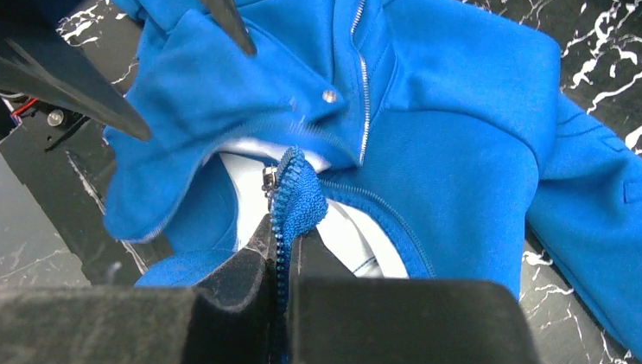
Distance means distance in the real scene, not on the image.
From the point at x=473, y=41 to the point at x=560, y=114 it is 9.5 cm.
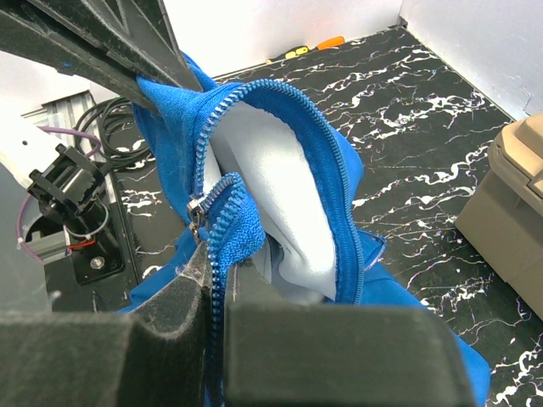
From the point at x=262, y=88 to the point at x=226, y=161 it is 3.0 cm.
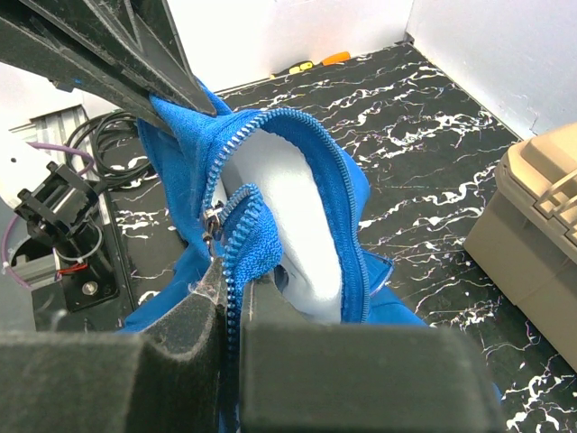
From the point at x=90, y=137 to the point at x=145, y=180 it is 16.2 cm.
